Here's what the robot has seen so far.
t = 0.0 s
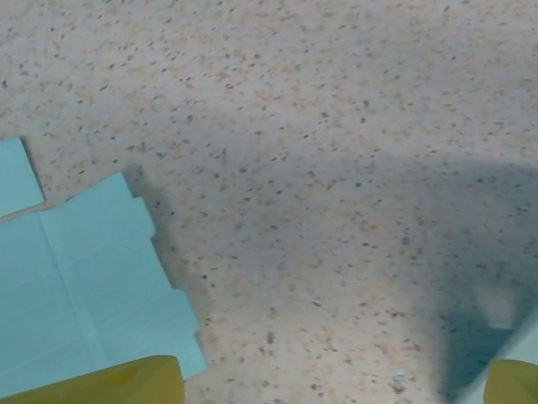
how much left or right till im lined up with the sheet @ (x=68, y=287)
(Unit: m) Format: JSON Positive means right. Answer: {"right_m": -0.115}
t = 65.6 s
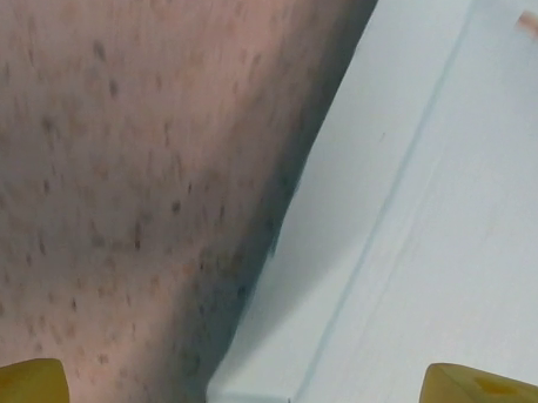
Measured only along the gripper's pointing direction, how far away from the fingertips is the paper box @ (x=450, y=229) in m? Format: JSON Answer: {"estimate_m": 0.068}
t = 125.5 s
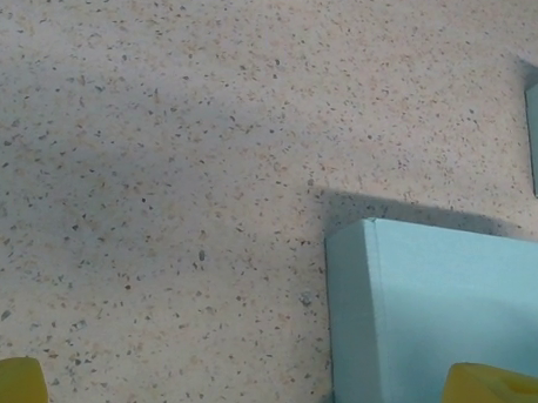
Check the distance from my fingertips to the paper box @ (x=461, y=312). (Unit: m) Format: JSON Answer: {"estimate_m": 0.190}
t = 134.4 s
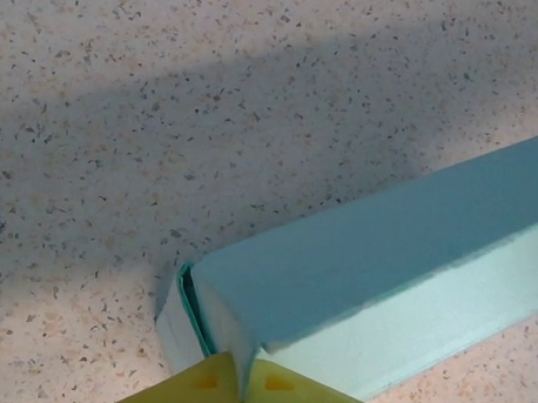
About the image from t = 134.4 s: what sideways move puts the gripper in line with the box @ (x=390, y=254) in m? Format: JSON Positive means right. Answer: {"right_m": 0.033}
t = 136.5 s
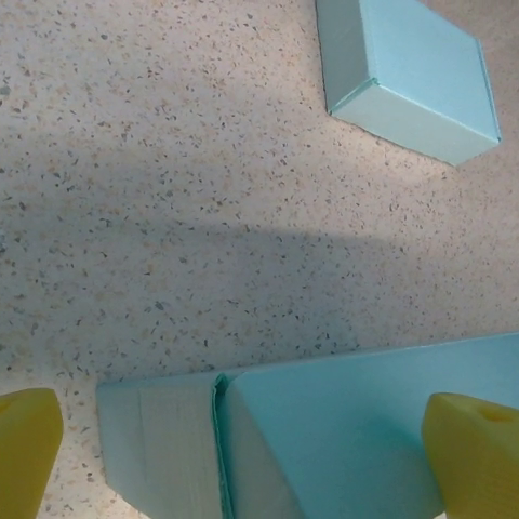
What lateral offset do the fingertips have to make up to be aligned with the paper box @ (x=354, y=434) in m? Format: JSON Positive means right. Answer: {"right_m": 0.025}
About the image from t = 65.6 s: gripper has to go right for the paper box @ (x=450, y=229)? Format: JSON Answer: {"estimate": true}
